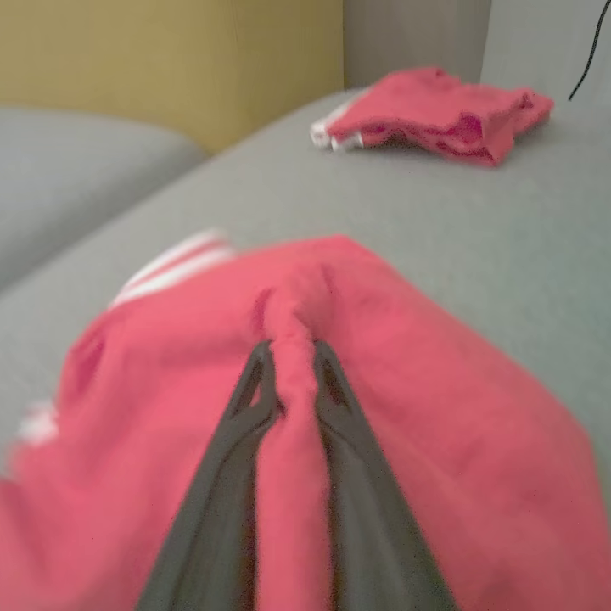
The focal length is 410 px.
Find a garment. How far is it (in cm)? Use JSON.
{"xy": [464, 120], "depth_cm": 31.4}
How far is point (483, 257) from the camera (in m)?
0.241
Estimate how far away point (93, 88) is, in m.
0.712
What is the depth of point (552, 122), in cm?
41.1
